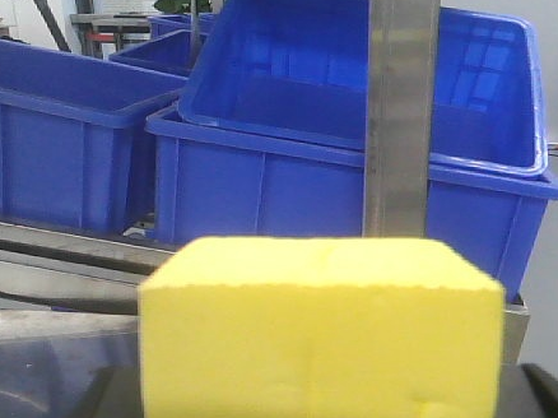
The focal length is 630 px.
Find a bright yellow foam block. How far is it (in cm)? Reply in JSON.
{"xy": [317, 337], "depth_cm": 8.7}
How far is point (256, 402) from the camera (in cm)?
9.0
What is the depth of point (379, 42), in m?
0.58
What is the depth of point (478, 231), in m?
0.73
